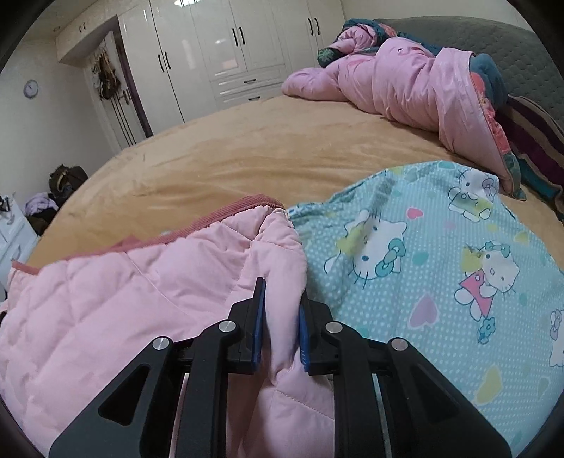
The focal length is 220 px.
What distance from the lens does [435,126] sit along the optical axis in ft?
1.244

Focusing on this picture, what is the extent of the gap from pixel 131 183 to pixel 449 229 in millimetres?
785

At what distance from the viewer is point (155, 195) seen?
1.388 ft

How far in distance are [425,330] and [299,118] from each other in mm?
740

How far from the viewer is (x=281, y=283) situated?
0.109 meters

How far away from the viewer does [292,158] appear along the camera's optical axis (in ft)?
1.392

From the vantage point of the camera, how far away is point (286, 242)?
142 mm

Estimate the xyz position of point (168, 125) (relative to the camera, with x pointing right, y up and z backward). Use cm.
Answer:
(-124.1, 118.4, -195.0)

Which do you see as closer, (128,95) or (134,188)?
(134,188)

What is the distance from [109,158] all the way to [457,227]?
3567 millimetres

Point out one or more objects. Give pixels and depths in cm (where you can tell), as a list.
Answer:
- grey headboard (476, 39)
- crumpled pink duvet (406, 80): 36.5 cm
- sheet (423, 264): 18.7 cm

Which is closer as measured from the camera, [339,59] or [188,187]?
[188,187]

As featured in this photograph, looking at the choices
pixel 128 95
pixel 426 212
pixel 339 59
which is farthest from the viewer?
pixel 128 95

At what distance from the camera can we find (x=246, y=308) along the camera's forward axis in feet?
0.282

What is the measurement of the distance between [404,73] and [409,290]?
521mm

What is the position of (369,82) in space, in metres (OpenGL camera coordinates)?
(0.283, 0.478, -0.527)

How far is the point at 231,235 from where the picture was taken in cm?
17.3

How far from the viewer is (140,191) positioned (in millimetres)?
471
